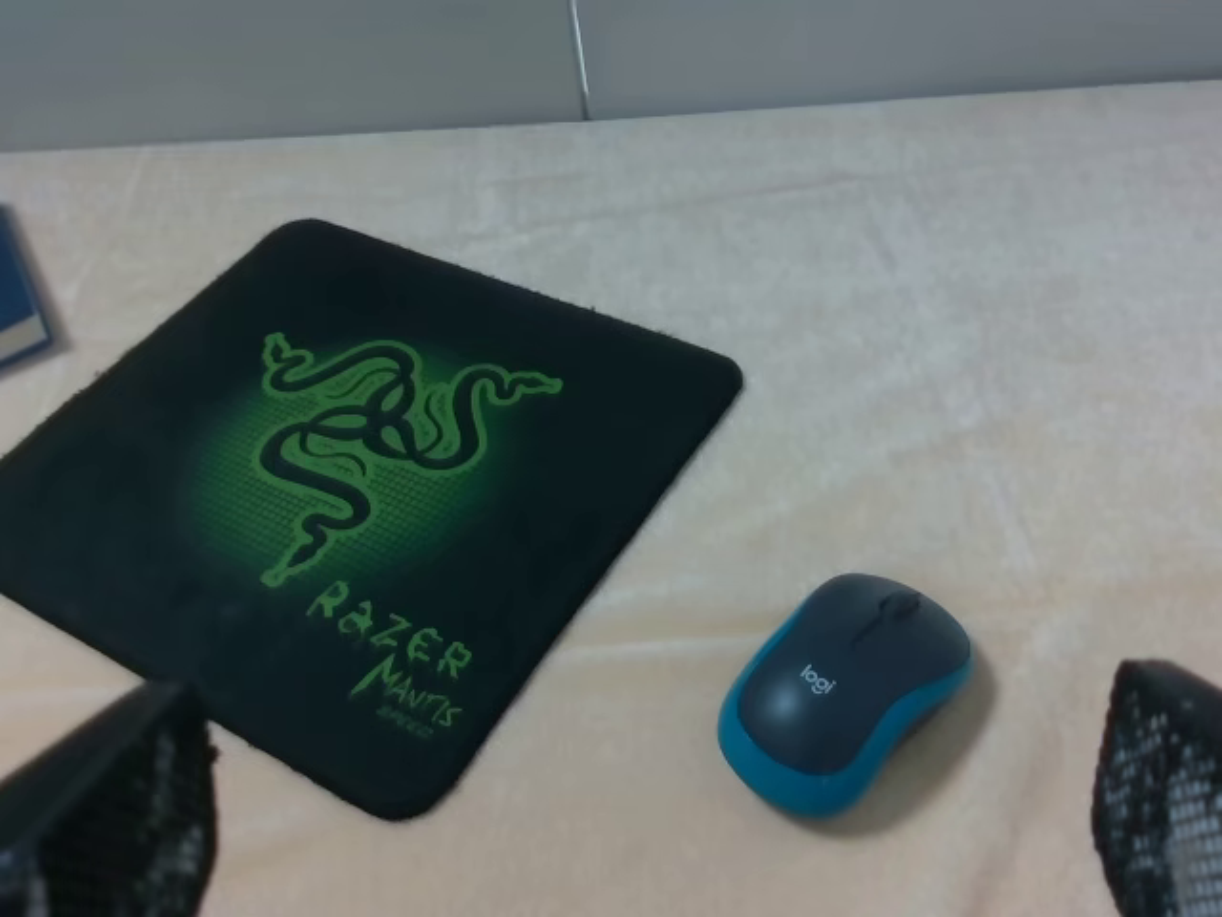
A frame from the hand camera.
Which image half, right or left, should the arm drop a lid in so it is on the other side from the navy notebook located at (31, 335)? Right
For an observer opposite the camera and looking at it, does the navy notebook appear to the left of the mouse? No
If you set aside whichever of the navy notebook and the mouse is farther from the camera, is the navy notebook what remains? No
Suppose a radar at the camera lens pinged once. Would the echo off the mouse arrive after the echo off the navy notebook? No
